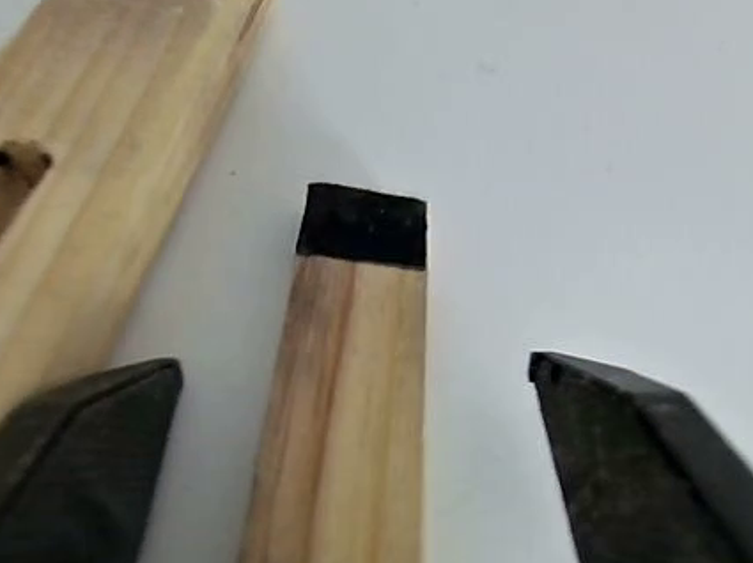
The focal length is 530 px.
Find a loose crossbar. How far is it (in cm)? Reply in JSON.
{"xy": [357, 285], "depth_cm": 10.6}
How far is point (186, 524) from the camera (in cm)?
9.6
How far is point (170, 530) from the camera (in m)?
0.095
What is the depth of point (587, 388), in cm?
8.2
